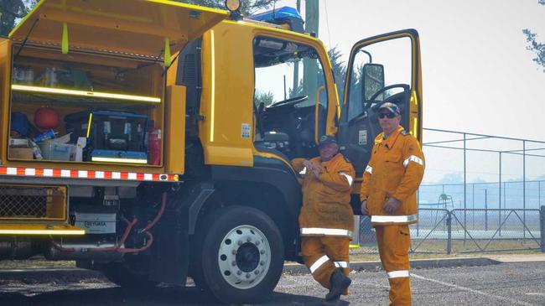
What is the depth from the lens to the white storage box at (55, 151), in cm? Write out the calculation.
Edges: (39, 146), (74, 149)
Actual size across the view ≈ 31.6 cm
Size in the image = sqrt((74 - 39)^2 + (149 - 146)^2) = 35 px
Focal length ≈ 790 px
Distance = focal length * actual size / size in the image = 790 * 31.6 / 35 = 713.3 cm
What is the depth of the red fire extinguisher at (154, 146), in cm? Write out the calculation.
Edges: (154, 127), (154, 165)
Actual size across the view ≈ 36.1 cm
Size in the image = 165 - 127 = 38 px
Distance = focal length * actual size / size in the image = 790 * 36.1 / 38 = 750.5 cm
